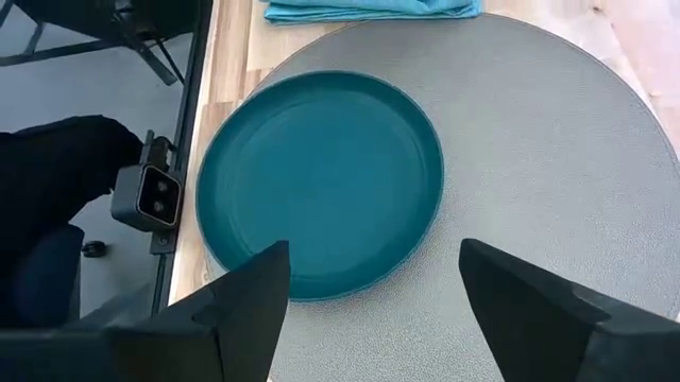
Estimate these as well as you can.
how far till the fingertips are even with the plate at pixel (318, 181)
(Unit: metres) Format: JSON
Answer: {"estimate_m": 0.181}
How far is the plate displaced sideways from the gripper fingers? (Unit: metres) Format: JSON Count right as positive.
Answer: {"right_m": -0.031}
